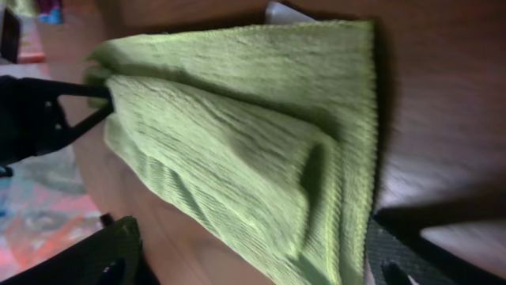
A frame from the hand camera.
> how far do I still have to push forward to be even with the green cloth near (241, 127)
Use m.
approximately 0.037 m
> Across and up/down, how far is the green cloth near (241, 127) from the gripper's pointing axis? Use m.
0.004 m to the left / 0.028 m up
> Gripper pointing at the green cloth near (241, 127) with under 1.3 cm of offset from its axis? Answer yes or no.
no
